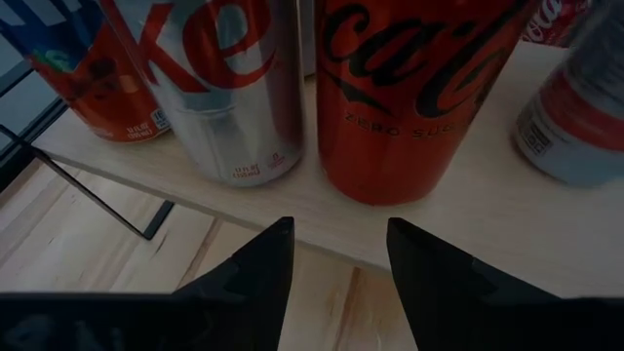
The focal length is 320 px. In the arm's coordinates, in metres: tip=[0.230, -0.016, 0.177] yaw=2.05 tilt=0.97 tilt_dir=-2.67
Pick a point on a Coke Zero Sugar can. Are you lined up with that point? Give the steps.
Coke Zero Sugar can: at (414, 93)
Going straight down, the gripper lands at: (324, 332)
Error right in the picture ~ 0.018 m
Error up in the picture ~ 0.024 m
Picture right, in the arm's axes = (cos(yaw), sin(yaw)) = (cos(2.05), sin(2.05)) = (-0.461, 0.887)
Picture up, in the arm's axes = (-sin(yaw), cos(yaw)) = (-0.887, -0.461)
Move = error right * picture right + error up * picture up = 0.018 * (-0.461, 0.887) + 0.024 * (-0.887, -0.461) = (-0.030, 0.005) m
Goal = tip + move = (0.230, -0.016) + (-0.030, 0.005) = (0.200, -0.011) m
Distance to move = sqrt((-0.030)**2 + 0.005**2) = 0.030 m
Lined up (within 0.02 m)? 0.030 >= 0.02, so no
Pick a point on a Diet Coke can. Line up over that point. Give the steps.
Diet Coke can: at (226, 89)
Going straight down, the gripper lands at: (324, 332)
Error right in the picture ~ -0.041 m
Error up in the picture ~ 0.043 m
Picture right, in the arm's axes = (cos(yaw), sin(yaw)) = (cos(2.05), sin(2.05)) = (-0.461, 0.887)
Picture up, in the arm's axes = (-sin(yaw), cos(yaw)) = (-0.887, -0.461)
Move = error right * picture right + error up * picture up = -0.041 * (-0.461, 0.887) + 0.043 * (-0.887, -0.461) = (-0.019, -0.056) m
Goal = tip + move = (0.230, -0.016) + (-0.019, -0.056) = (0.211, -0.072) m
Distance to move = sqrt((-0.019)**2 + (-0.056)**2) = 0.059 m
Already lined up (within 0.02 m)? 0.059 >= 0.02, so no
